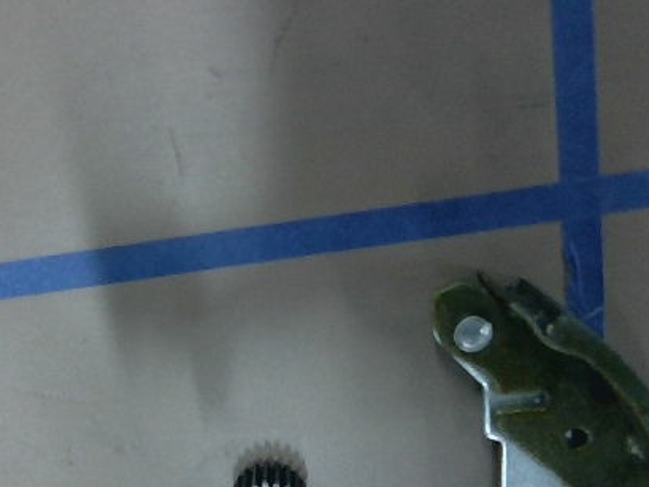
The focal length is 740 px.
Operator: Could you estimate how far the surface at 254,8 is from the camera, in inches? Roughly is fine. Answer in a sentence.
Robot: It's 7in away.
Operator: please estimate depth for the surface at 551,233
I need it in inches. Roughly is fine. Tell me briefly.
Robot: Somewhere near 8in.
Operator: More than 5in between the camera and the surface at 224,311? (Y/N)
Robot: Y
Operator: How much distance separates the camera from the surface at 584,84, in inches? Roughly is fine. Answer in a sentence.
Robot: The surface at 584,84 sits about 7in away.
